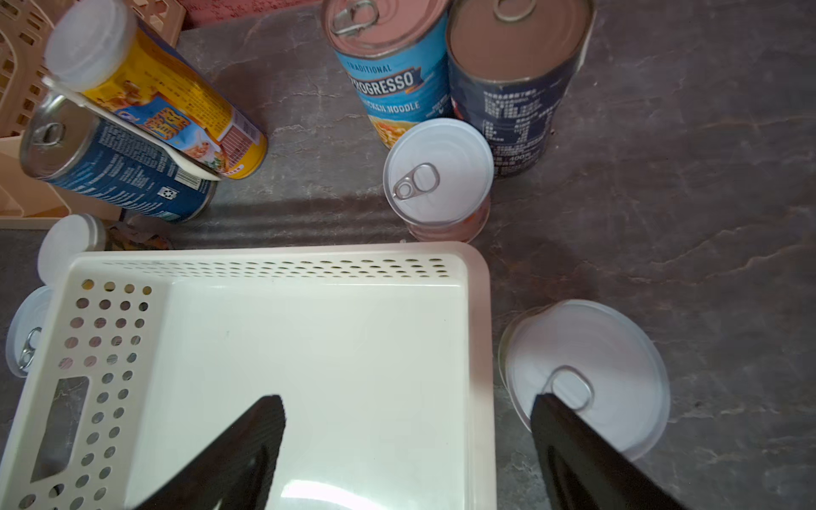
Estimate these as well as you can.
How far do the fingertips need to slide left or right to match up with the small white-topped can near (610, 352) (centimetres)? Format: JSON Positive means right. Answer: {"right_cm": 10.6}
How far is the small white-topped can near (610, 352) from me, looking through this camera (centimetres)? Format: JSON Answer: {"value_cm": 14.8}
